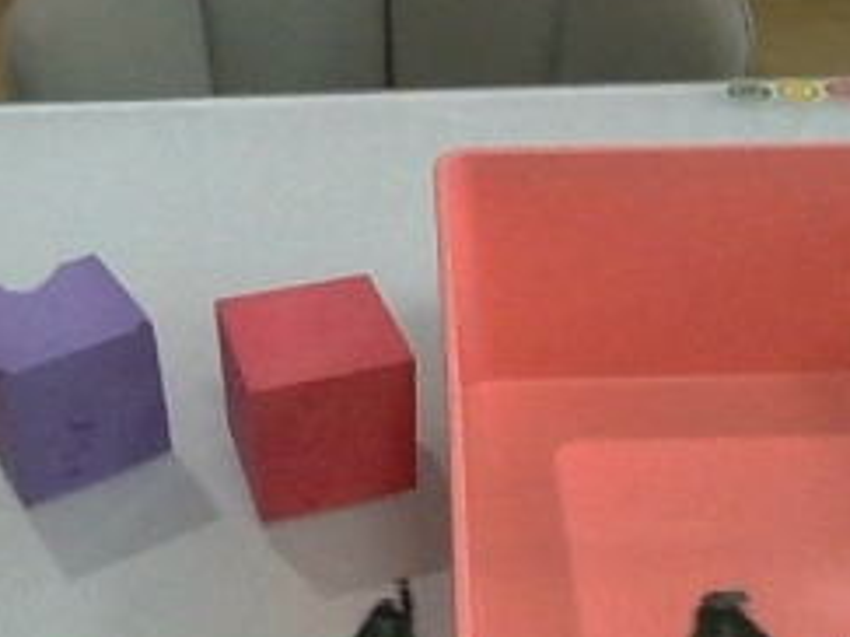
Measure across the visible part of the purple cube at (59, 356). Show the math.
Real size ≈ 7.5 cm
Opposite edges: (38, 286), (97, 477)
Size in the image = √((97 - 38)² + (477 - 286)²) = 200 px
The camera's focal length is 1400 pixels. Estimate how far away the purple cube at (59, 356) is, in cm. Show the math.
Distance = focal length · real size / size in the image = 1400 · 7.5 / 200 = 52.5 cm
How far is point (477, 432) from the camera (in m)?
0.544
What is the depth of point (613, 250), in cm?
53.7
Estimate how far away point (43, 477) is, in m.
0.515
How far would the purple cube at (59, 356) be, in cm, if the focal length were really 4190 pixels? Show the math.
Distance = focal length · real size / size in the image = 4190 · 7.5 / 200 = 157.1 cm
